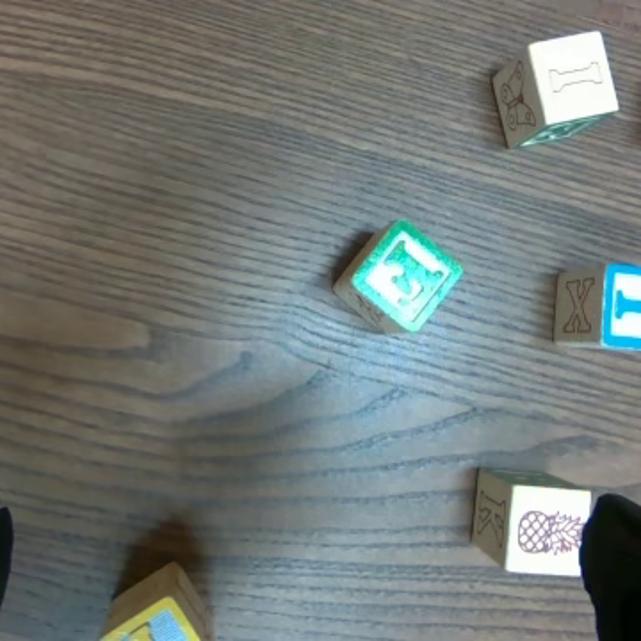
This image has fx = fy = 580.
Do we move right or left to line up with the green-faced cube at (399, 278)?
right
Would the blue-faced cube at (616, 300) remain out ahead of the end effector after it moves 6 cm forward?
yes
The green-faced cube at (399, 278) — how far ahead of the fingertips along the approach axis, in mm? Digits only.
117
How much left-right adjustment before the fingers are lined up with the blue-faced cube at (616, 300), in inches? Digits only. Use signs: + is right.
4.9
